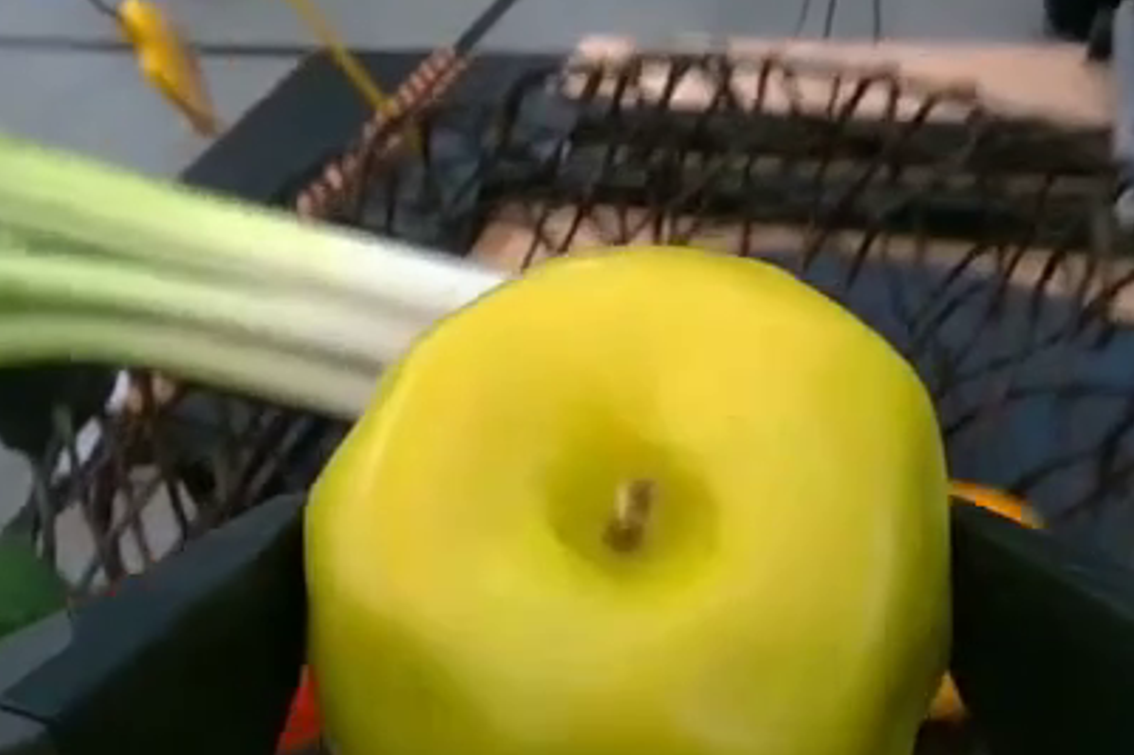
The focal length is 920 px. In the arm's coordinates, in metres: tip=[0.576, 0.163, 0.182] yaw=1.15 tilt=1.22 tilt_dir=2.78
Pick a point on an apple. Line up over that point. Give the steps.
Apple: pixel (629, 566)
Spot straight below the gripper: (615, 549)
Gap right in the picture ≈ 0.002 m
Gap up in the picture ≈ -0.020 m
Picture right, in the arm's axes = (cos(yaw), sin(yaw)) = (cos(1.15), sin(1.15)) = (0.408, 0.913)
Picture up, in the arm's axes = (-sin(yaw), cos(yaw)) = (-0.913, 0.408)
Move = gap right × picture right + gap up × picture up = 0.002 × (0.408, 0.913) + (-0.020) × (-0.913, 0.408) = (0.019, -0.006) m
New position = tip + move = (0.576, 0.163) + (0.019, -0.006) = (0.595, 0.157) m
Distance to move = √(0.019² + (-0.006)²) = 0.01992 m
Lined up already (within 0.02 m)? 0.01992 < 0.02, so yes
